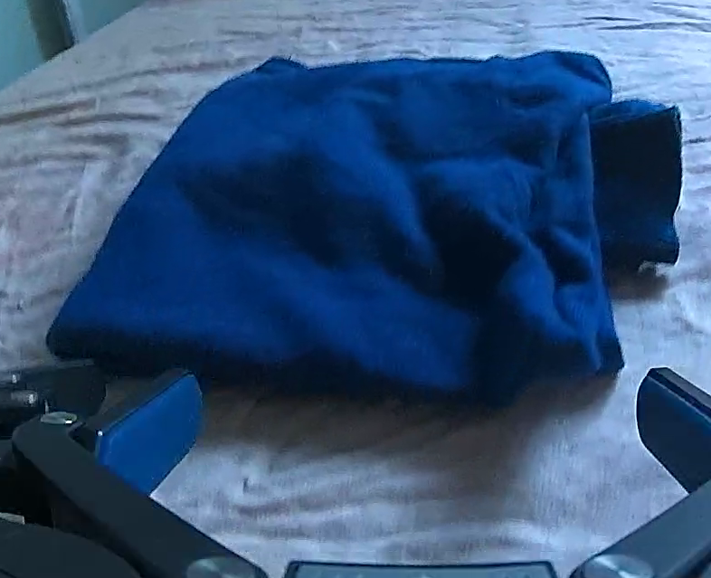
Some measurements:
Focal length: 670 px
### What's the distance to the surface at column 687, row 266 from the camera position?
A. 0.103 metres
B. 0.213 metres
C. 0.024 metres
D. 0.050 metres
B. 0.213 metres

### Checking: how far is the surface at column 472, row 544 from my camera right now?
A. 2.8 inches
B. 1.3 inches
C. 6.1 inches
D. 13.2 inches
C. 6.1 inches

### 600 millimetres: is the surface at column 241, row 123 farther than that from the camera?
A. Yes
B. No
B. No

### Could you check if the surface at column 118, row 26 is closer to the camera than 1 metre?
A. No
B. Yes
B. Yes

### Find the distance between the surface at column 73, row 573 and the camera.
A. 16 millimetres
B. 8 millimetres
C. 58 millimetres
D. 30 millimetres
C. 58 millimetres

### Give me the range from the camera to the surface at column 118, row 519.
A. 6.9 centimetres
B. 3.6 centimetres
A. 6.9 centimetres

